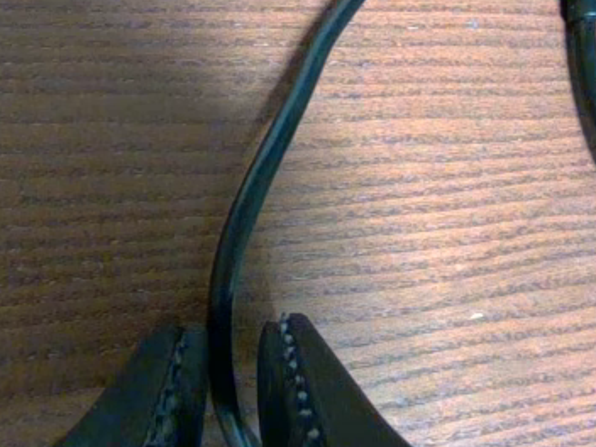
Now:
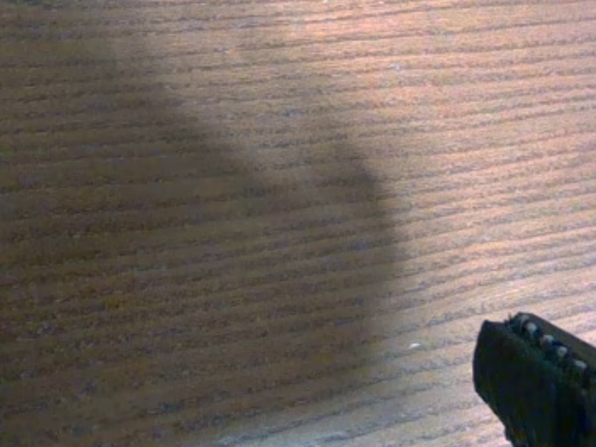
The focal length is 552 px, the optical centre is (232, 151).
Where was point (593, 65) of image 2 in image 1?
out of view
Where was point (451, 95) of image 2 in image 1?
[527, 59]
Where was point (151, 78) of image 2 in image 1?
[222, 15]
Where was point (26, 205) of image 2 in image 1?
[86, 138]
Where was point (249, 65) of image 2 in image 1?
[323, 9]
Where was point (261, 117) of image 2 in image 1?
[333, 65]
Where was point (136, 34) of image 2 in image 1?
out of view
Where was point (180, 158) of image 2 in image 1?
[248, 101]
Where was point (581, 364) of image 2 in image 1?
on the gripper
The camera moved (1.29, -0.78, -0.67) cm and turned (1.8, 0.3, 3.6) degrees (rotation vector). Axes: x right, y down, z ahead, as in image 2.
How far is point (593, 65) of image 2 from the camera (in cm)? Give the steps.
Same point in image 1: out of view, so can't triangulate
Depth by eye ≈ 14.8 cm
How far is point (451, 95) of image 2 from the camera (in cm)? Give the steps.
Same point in image 1: (527, 59)
Lens distortion: small
Without the rotation = (527, 59) rotated by (-1.8, -0.3, -3.6) degrees = (516, 59)
Parallax in x = 516 − 451 = 65 px
Pixels from centre = 516 − 232 = 284 px
Depth = (focal length × move right − pixels from centre × move ahead) ÷ parallax = (552 × 1.29 − 284 × (-0.67)) ÷ 65 = (712.08 − (-190.28)) ÷ 65 = 902.36 ÷ 65 = 13.9 cm
